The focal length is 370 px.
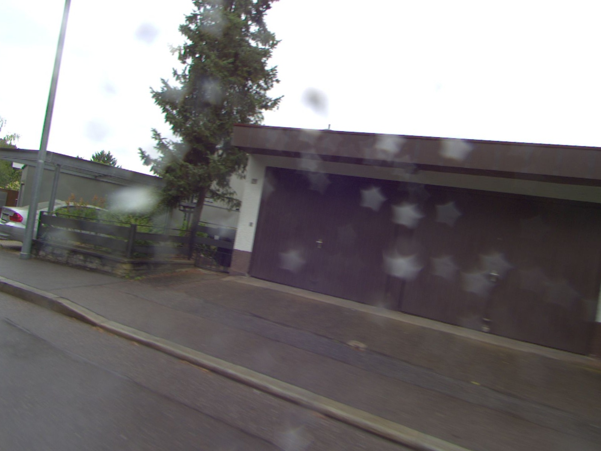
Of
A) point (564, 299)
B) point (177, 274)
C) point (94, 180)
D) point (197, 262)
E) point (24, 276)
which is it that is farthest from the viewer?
point (94, 180)

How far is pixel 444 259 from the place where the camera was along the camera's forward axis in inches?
251

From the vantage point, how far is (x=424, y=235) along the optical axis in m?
6.57

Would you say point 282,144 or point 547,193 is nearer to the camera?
point 547,193

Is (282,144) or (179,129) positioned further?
(179,129)

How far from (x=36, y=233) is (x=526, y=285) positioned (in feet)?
36.4

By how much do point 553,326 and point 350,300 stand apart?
328cm

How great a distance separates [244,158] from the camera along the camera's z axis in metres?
9.45

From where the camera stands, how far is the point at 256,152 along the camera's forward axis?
7927 mm

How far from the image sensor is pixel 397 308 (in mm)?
6618

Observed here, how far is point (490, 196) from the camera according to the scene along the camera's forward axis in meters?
6.20

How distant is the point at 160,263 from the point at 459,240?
5.75 m

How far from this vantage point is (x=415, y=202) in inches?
262

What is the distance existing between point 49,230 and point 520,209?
961 cm

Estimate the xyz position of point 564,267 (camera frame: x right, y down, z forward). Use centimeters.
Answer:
(416, 63, 573)

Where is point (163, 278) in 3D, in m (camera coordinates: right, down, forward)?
(-2.63, 0.98, 7.17)

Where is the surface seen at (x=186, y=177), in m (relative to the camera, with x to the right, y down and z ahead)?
(-2.49, -1.01, 8.23)

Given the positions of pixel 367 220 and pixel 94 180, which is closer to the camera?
pixel 367 220

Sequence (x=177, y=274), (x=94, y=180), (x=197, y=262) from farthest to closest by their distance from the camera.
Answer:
(x=94, y=180) → (x=197, y=262) → (x=177, y=274)

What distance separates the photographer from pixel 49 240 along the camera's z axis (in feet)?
32.5

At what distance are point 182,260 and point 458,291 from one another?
5.74 m

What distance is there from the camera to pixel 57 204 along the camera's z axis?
10.3 metres

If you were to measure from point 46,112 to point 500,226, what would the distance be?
952 centimetres
